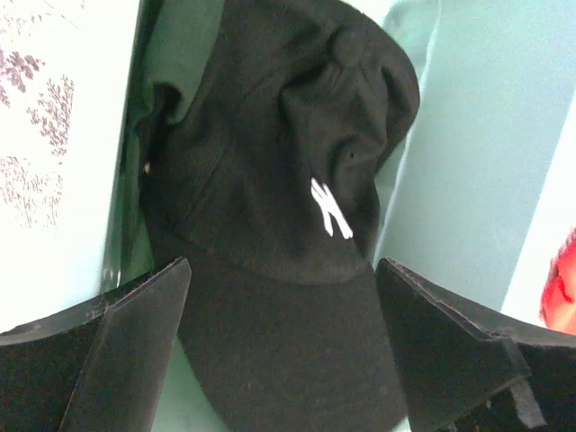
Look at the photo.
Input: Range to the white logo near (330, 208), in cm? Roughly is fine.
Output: 18
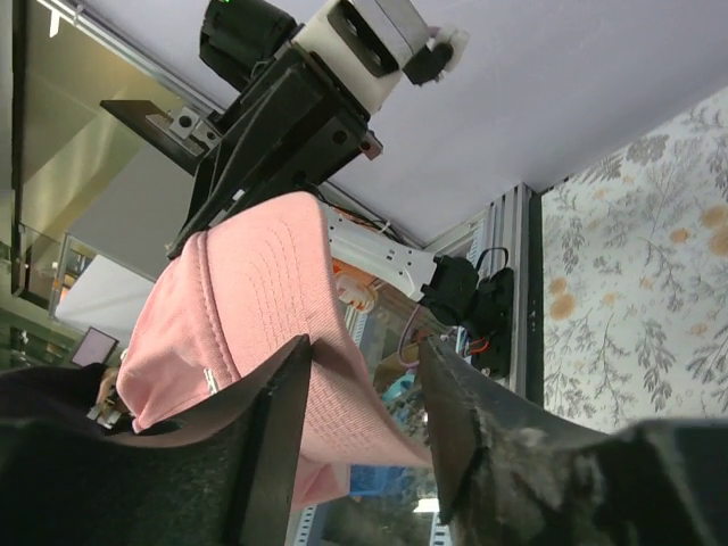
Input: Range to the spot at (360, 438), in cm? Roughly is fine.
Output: 16
